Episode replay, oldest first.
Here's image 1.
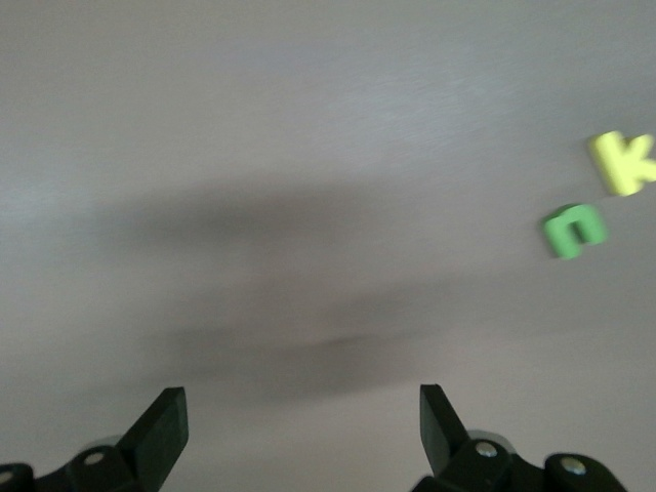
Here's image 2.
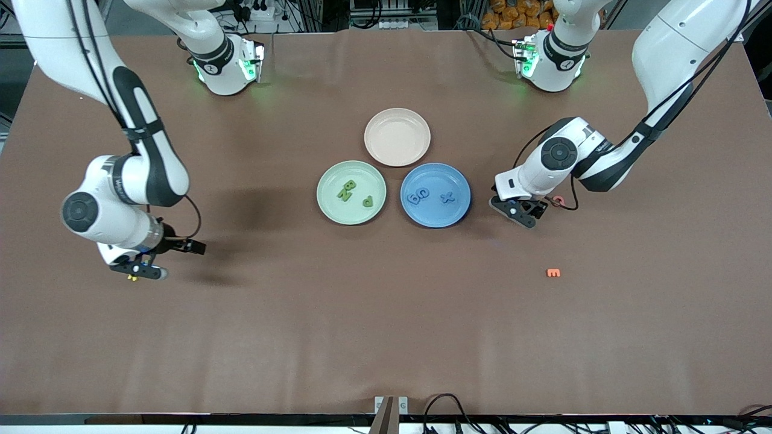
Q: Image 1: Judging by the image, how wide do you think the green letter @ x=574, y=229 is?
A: Approximately 28 millimetres.
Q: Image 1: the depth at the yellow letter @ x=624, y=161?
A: It's about 196 millimetres away.
